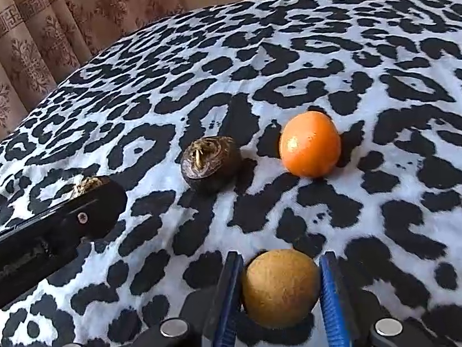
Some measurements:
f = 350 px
Can I get the width of the orange @ (311, 141) (cm)? Number only. 3.6
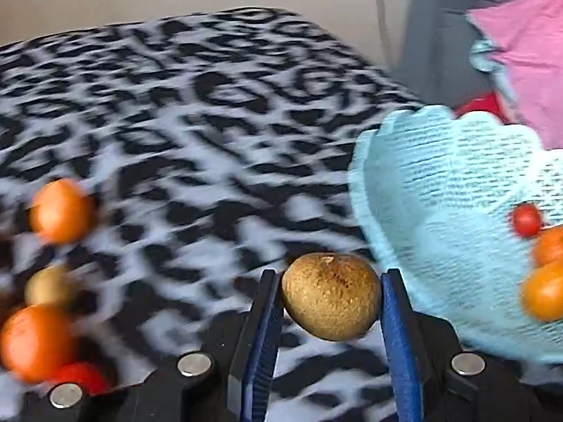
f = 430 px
Can I get the width of the tan-brown round fruit @ (333, 292) (cm)? Number only. 2.6
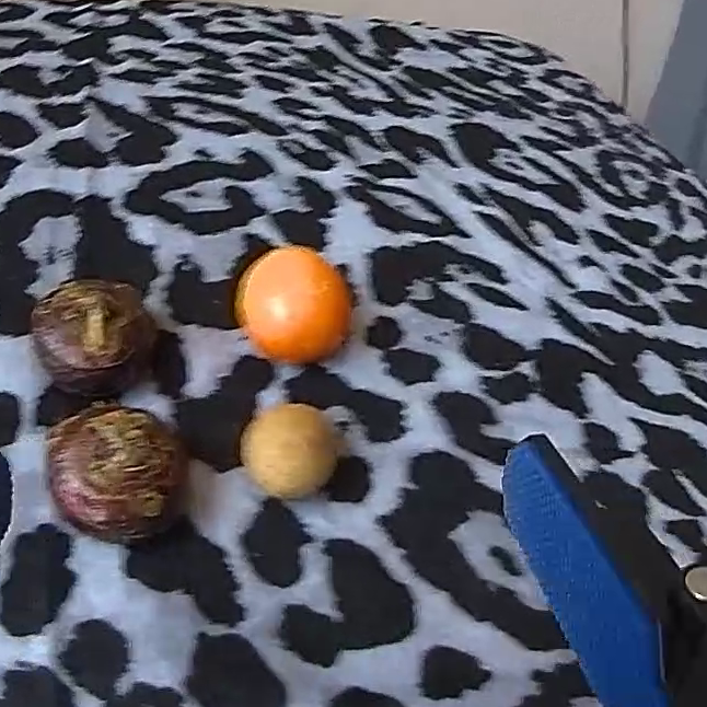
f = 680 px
Can I get the width of the small tan fruit @ (291, 443) (cm)? Number only. 2.7
